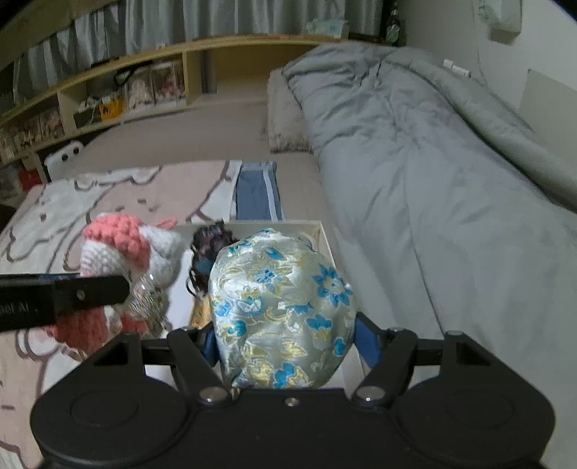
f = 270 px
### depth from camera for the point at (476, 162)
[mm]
372 millimetres

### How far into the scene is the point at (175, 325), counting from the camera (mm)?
305 millimetres

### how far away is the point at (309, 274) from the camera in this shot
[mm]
120 millimetres

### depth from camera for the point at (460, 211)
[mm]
282 millimetres

